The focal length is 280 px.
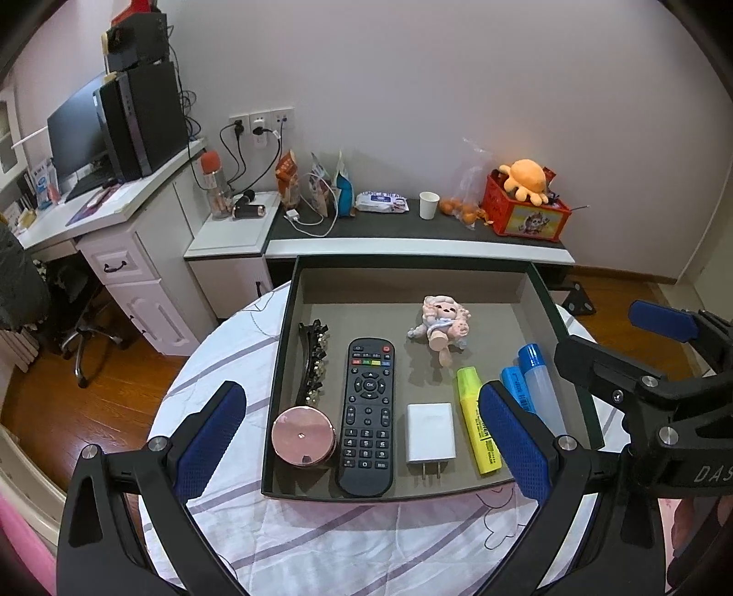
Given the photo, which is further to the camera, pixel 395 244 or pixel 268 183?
pixel 268 183

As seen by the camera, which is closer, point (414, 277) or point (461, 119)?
point (414, 277)

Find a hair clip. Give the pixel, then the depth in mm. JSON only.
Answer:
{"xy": [314, 361], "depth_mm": 258}

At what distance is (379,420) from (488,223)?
100.8cm

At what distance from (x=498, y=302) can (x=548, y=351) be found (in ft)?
0.317

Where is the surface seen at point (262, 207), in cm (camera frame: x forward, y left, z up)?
(91.5, 34.4, 33.2)

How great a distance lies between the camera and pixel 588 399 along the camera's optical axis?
0.605 feet

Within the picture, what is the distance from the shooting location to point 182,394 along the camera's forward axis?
0.242 meters

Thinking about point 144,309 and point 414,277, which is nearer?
point 414,277

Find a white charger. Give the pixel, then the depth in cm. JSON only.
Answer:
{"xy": [430, 437], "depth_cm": 20.3}

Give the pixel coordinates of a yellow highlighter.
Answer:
[476,423]

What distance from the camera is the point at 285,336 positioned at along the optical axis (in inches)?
9.38

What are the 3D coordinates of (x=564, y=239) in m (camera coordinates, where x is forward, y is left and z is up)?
(1.216, -1.115, 0.341)

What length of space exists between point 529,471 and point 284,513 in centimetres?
20.1

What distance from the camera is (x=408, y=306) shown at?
1.045 feet

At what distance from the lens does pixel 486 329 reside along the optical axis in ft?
0.982

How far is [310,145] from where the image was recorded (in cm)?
92.3

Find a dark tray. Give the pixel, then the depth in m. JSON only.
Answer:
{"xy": [412, 265], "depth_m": 0.303}

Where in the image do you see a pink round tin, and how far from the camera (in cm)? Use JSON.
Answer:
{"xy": [302, 437], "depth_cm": 17.5}

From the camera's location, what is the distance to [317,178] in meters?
0.927

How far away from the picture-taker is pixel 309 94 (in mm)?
774

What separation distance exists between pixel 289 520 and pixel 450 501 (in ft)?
0.440

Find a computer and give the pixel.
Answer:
(137, 128)
